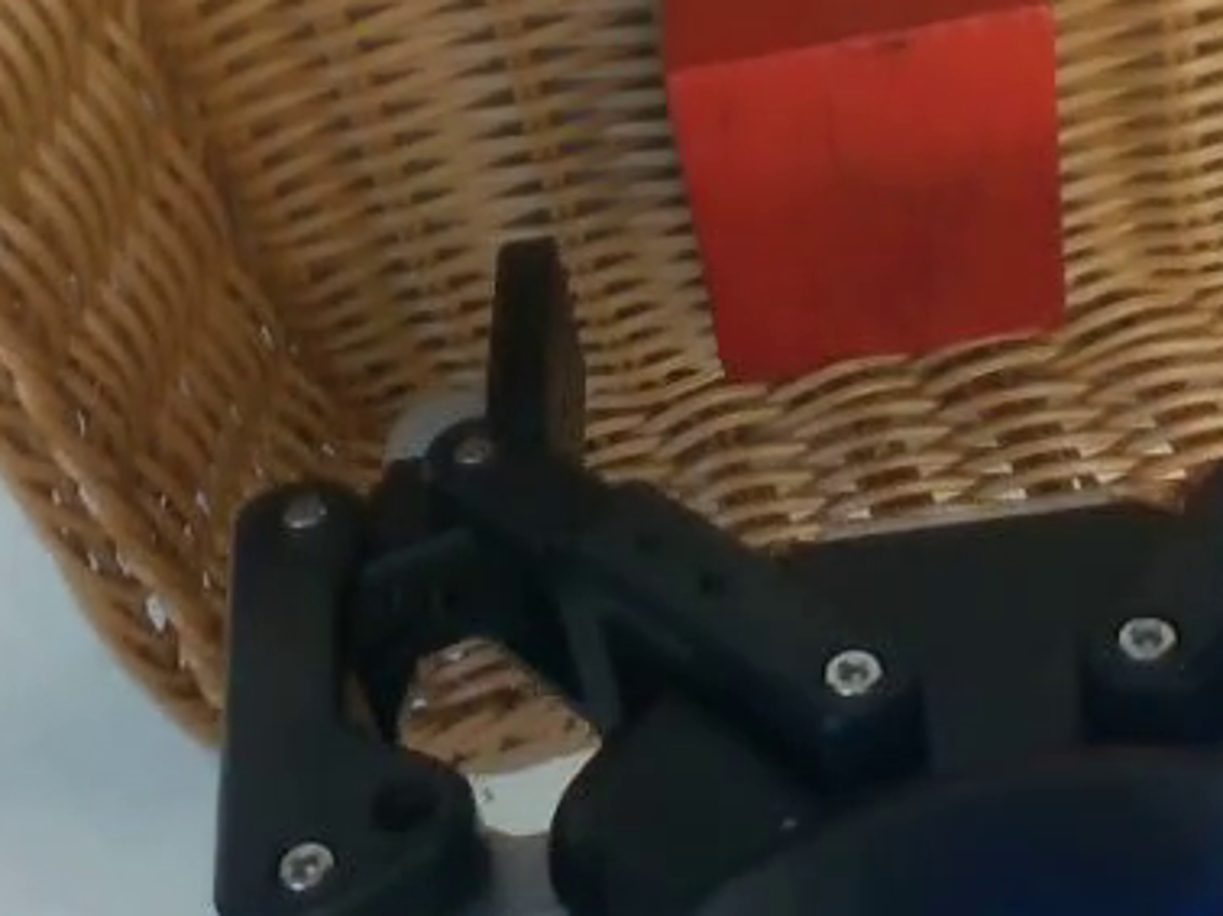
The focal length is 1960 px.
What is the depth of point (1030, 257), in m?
0.266
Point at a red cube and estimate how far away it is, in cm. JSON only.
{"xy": [855, 24], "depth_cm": 24.9}
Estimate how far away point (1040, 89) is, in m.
0.250
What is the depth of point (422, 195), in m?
0.320
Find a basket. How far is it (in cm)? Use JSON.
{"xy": [189, 17], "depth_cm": 29.7}
